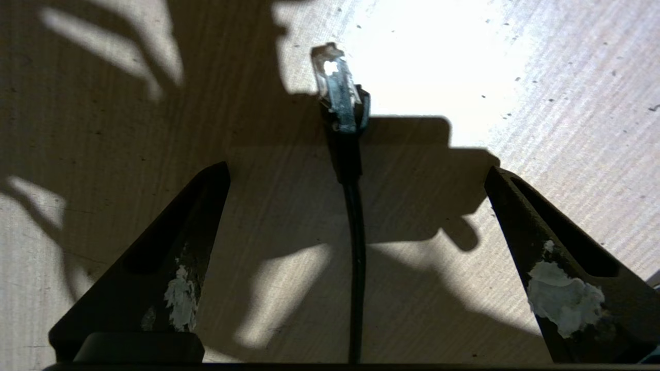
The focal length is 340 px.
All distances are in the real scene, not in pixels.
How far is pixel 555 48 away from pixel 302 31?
0.083 metres

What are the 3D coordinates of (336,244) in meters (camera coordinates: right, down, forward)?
(0.002, 0.024, 0.149)

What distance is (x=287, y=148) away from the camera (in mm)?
128

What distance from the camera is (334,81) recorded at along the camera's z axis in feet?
0.356

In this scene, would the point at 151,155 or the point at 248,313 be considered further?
the point at 248,313

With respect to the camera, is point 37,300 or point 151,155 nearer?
point 151,155

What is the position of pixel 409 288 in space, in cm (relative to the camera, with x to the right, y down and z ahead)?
(3.7, 4.8, 16.1)

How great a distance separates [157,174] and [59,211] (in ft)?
0.170

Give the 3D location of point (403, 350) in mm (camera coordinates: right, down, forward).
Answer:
(39, 88, 182)

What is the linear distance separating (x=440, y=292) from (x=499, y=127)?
8.3cm

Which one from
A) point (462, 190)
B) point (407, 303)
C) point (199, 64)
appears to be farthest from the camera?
point (407, 303)

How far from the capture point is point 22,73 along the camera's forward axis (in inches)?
4.60

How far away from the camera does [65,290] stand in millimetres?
167

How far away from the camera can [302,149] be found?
0.128 m

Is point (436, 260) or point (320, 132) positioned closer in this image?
point (320, 132)

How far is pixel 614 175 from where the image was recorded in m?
0.130

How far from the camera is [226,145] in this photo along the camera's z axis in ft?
0.420

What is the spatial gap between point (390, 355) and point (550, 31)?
0.167 m

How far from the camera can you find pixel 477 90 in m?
0.116

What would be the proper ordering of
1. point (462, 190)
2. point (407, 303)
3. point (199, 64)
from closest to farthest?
point (199, 64)
point (462, 190)
point (407, 303)

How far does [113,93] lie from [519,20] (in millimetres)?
141

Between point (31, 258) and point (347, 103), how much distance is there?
16.9cm

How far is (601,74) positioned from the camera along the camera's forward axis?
0.113 meters
